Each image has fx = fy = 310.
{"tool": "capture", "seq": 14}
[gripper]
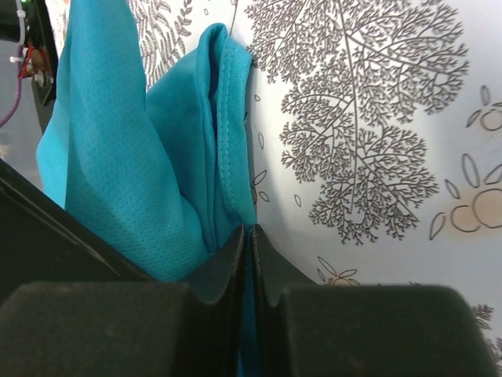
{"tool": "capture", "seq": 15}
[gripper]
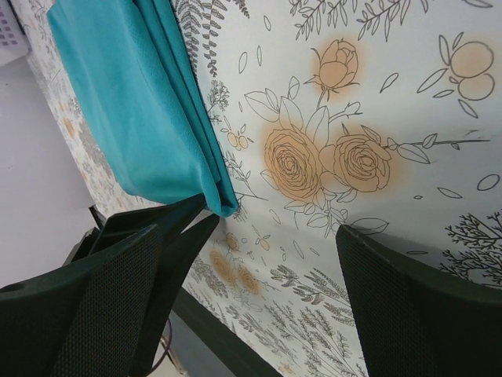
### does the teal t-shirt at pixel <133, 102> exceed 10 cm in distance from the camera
Yes

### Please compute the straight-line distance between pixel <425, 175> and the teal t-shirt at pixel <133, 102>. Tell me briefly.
About 20.2 cm apart.

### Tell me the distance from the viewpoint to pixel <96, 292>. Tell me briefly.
Close to 8.8 cm.

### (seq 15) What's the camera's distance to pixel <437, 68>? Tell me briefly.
Somewhere near 9.3 cm.

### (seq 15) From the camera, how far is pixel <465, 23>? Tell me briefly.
Looks like 8.3 cm.

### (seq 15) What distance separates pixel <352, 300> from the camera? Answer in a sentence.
Its depth is about 12.8 cm.

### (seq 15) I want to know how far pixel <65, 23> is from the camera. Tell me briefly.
Depth: 26.7 cm.

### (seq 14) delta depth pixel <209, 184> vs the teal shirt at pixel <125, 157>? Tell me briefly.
By about 4.4 cm.

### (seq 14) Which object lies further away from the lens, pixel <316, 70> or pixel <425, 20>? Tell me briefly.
Looks like pixel <316, 70>.

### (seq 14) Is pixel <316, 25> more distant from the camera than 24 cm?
No

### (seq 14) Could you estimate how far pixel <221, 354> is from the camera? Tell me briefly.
Around 5.9 cm.

